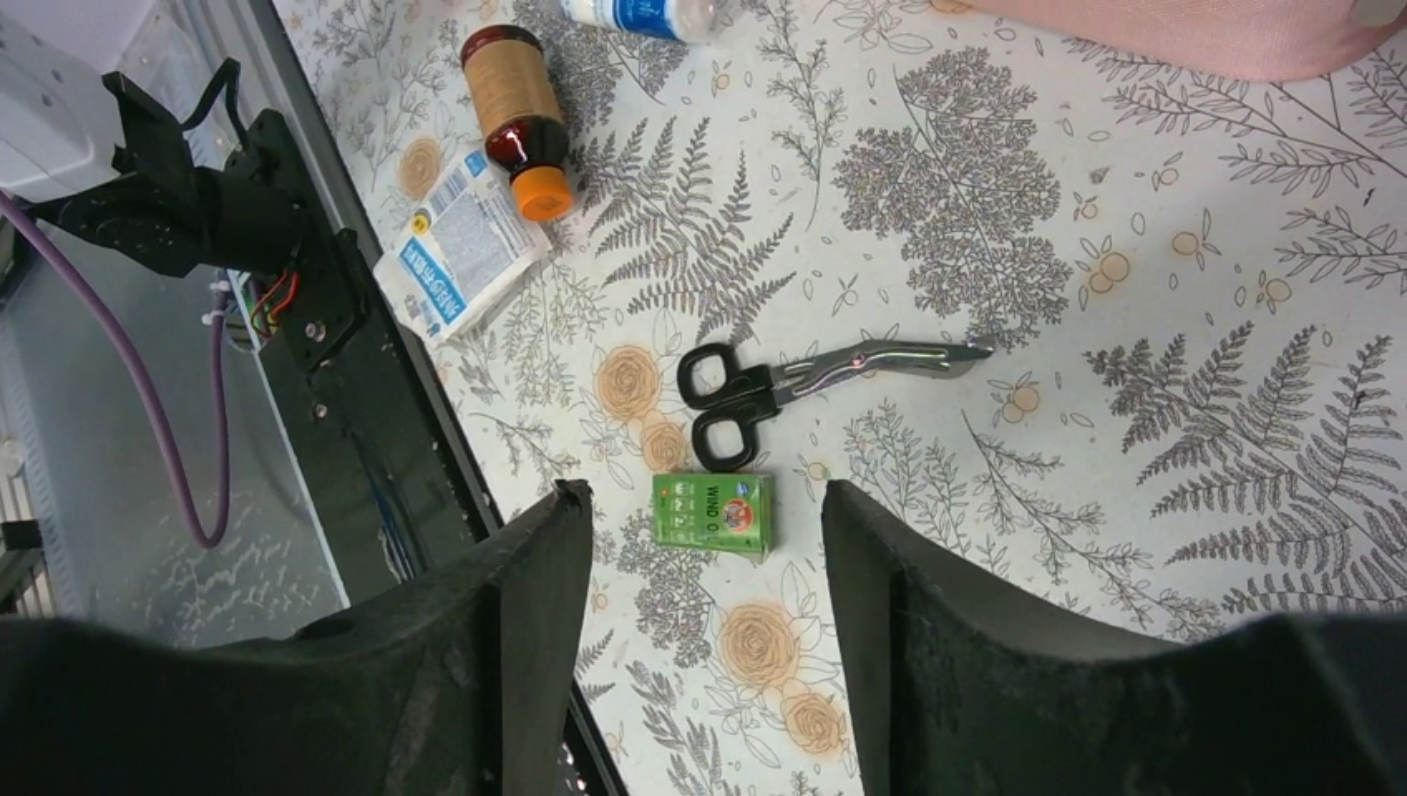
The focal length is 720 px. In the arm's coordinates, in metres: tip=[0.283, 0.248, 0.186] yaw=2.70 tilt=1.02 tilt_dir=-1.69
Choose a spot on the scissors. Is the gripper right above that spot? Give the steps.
Scissors: at (759, 388)
Where the gripper would land: (907, 472)
Error right in the image ≈ -0.068 m
Error up in the image ≈ 0.039 m
Image right, in the arm's axes = (cos(yaw), sin(yaw)) = (cos(2.70), sin(2.70)) = (-0.904, 0.427)
Image up, in the arm's axes = (-sin(yaw), cos(yaw)) = (-0.427, -0.904)
Move = error right × image right + error up × image up = -0.068 × (-0.904, 0.427) + 0.039 × (-0.427, -0.904) = (0.045, -0.064) m
Target = tip + move = (0.283, 0.248) + (0.045, -0.064) = (0.328, 0.184) m
Distance to move = √(0.045² + (-0.064)²) = 0.078 m
Lined up (within 0.02 m)? 0.078 ≥ 0.02, so no
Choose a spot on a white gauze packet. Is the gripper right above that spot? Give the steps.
White gauze packet: at (457, 261)
Where the gripper would land: (907, 472)
Error right in the image ≈ -0.251 m
Error up in the image ≈ 0.120 m
Image right, in the arm's axes = (cos(yaw), sin(yaw)) = (cos(2.70), sin(2.70)) = (-0.904, 0.427)
Image up, in the arm's axes = (-sin(yaw), cos(yaw)) = (-0.427, -0.904)
Move = error right × image right + error up × image up = -0.251 × (-0.904, 0.427) + 0.120 × (-0.427, -0.904) = (0.176, -0.216) m
Target = tip + move = (0.283, 0.248) + (0.176, -0.216) = (0.459, 0.032) m
Distance to move = √(0.176² + (-0.216)²) = 0.279 m
Lined up (within 0.02 m)? 0.279 ≥ 0.02, so no
